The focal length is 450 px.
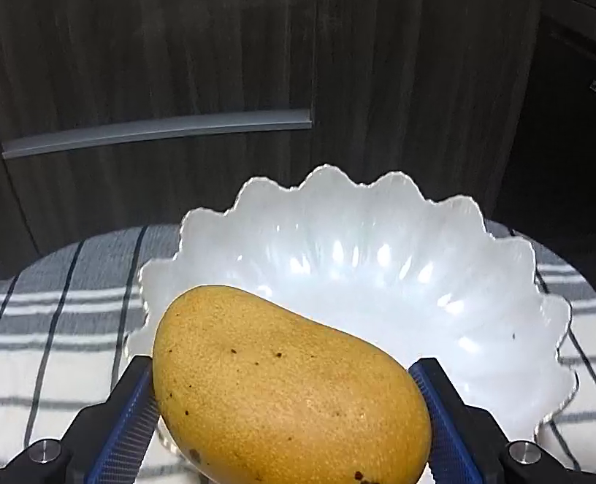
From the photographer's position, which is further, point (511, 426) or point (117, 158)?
point (117, 158)

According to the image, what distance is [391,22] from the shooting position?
2.220 ft

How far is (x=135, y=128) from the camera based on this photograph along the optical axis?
2.418 ft

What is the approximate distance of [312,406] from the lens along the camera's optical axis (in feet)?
0.29

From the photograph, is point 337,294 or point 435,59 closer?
point 337,294

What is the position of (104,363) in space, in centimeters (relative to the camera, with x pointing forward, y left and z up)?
(30.6, 14.4, -9.0)

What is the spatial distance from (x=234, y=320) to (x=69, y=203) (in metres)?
0.83

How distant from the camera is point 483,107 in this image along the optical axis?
2.619ft

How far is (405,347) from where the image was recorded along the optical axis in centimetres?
32.1

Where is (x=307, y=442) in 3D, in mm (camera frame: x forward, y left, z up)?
(84, -2, -40)

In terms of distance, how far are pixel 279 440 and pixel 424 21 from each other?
2.482 feet

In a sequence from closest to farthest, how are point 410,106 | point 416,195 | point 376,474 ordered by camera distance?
point 376,474
point 416,195
point 410,106

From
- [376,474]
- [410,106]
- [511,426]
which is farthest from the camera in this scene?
[410,106]

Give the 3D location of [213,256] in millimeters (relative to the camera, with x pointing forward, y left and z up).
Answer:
(335, 64, -11)

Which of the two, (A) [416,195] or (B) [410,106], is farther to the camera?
(B) [410,106]

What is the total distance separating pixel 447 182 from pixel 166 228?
2.150 ft

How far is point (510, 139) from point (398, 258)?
60.7cm

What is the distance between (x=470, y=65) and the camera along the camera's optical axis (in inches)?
29.06

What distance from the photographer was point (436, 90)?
76.7 cm

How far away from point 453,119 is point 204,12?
49.7 cm

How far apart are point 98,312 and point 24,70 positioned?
1.772ft

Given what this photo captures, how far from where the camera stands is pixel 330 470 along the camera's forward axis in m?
0.08

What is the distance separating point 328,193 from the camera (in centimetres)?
37.8
